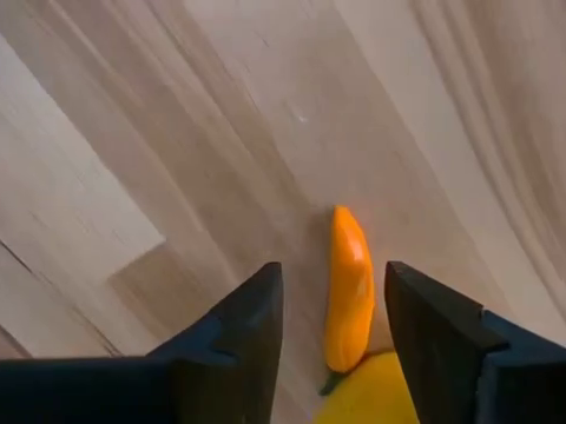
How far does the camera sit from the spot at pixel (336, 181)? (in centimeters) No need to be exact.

12 centimeters.

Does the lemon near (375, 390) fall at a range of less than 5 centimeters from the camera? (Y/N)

N.

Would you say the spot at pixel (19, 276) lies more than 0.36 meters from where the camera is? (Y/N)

N.

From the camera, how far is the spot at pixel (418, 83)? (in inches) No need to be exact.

4 inches.

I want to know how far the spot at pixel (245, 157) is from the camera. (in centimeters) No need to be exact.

12 centimeters.

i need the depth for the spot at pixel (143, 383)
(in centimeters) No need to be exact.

3 centimeters.

